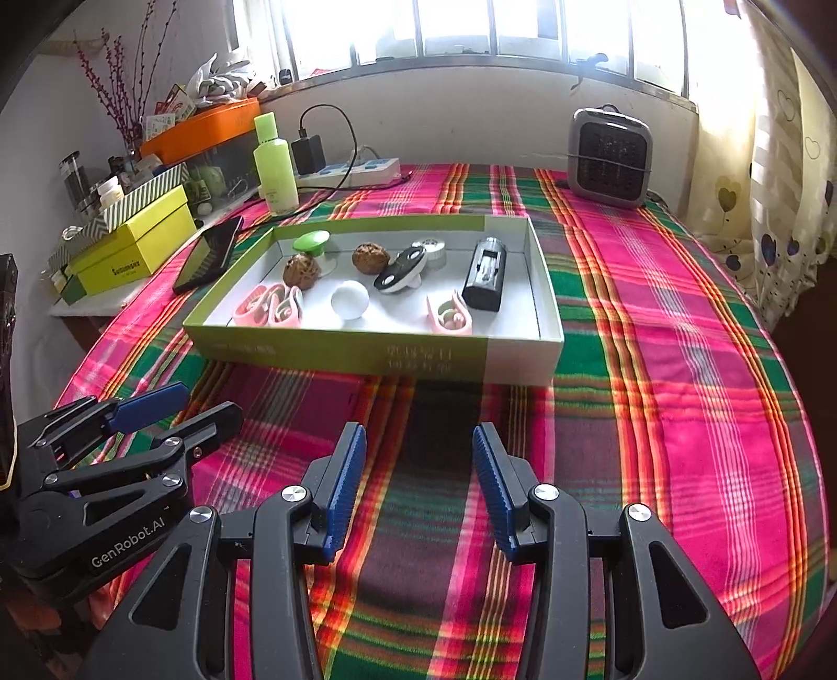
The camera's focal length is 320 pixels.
Q: Should I tell a person facing the camera to turn to their left from the green-topped knob located at (312, 244) to find the pink U-shaped clip located at (451, 317)?
A: Yes.
Q: In the camera image, which one lacks the other on its right side: the pink U-shaped clip located at (451, 317) or the small heater located at (608, 171)?
A: The small heater.
Q: Tapping the small heater located at (608, 171) on its right edge sends it which way, away from the centre or toward the centre of the image?
A: Toward the centre.
Q: In a depth map from this camera where larger values mean farther, would the pink U-shaped clip located at (451, 317) have a larger value than the small heater located at (608, 171)?
A: No.
